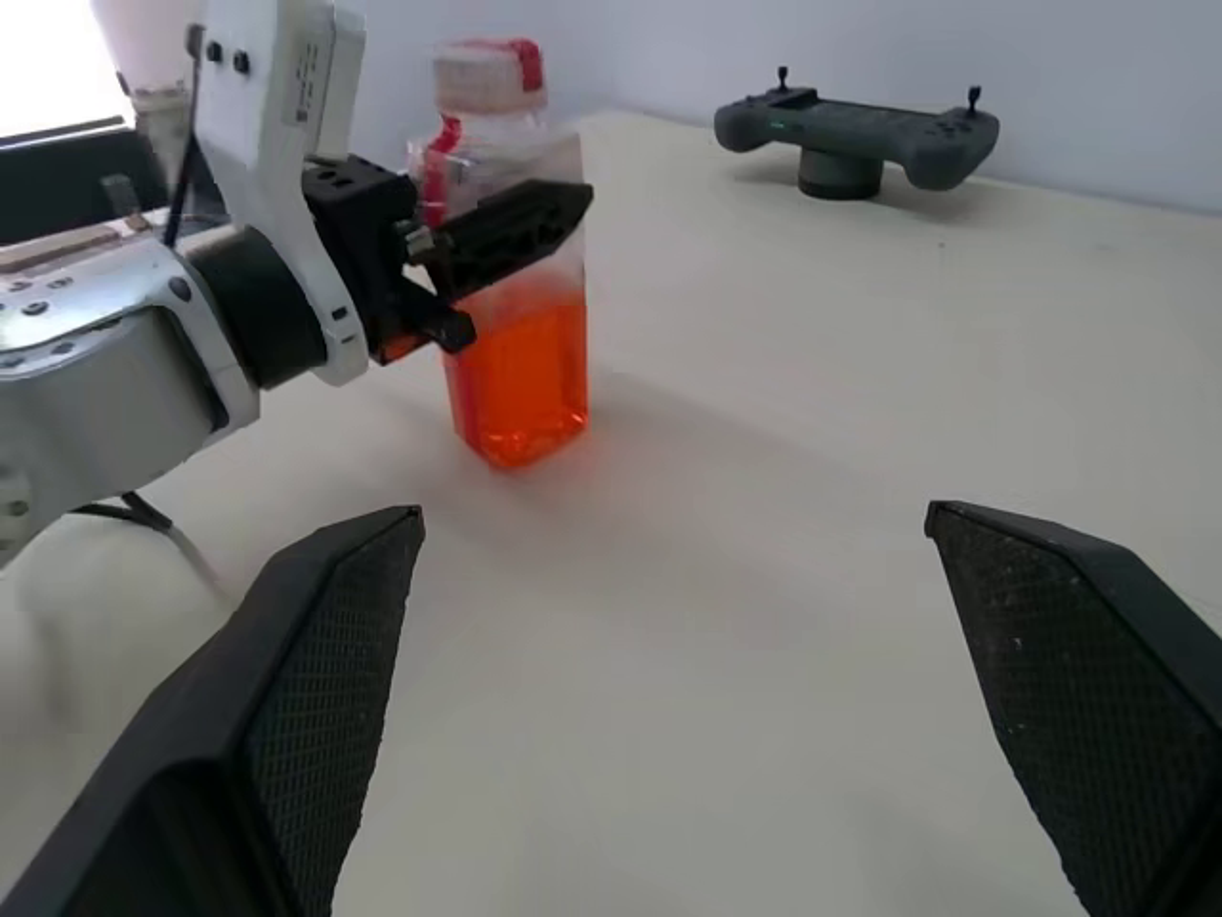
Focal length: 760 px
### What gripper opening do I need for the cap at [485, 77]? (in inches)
1.0 inches

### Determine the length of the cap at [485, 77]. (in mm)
37 millimetres

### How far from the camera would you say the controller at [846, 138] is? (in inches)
21.6 inches

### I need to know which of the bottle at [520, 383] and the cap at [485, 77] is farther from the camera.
the bottle

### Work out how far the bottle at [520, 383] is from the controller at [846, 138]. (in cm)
37.4 centimetres

